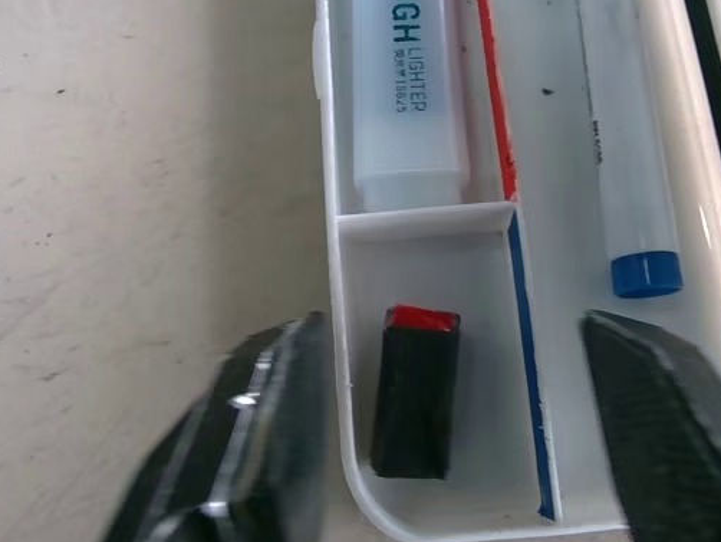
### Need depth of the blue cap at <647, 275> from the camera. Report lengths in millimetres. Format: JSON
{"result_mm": 109}

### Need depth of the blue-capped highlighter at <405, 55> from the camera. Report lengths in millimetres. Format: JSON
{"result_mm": 124}

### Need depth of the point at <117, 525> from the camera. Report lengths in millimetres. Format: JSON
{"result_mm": 63}

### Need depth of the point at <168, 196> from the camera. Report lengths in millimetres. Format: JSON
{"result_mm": 137}

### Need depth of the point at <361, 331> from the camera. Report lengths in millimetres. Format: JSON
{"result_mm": 123}

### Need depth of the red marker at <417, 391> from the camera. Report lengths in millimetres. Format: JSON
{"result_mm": 106}

